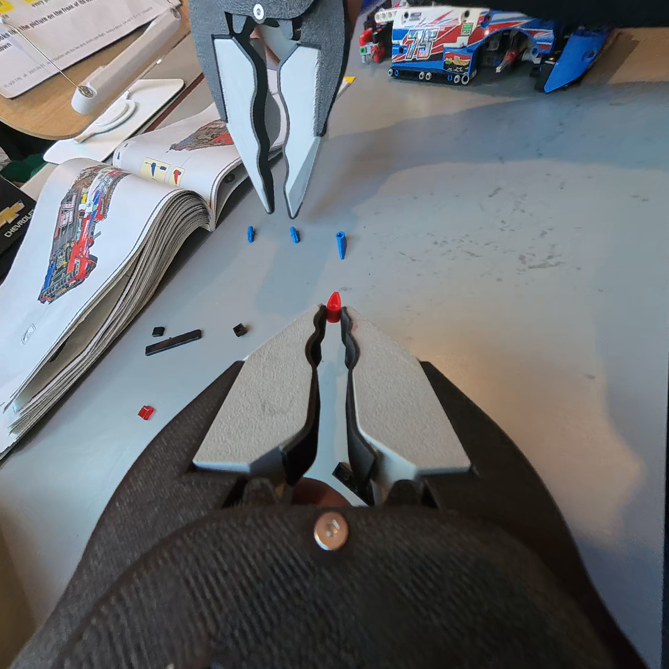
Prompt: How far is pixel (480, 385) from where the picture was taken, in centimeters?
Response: The depth is 16.2 cm.

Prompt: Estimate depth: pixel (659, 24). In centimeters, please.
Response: Estimated at 18.7 cm.

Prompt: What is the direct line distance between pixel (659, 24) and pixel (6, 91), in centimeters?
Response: About 55.9 cm apart.

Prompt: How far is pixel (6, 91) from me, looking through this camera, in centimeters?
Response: I'd say 28.5 cm.

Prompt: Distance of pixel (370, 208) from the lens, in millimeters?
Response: I'd say 244 mm.

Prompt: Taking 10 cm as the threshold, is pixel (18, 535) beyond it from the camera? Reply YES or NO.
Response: YES

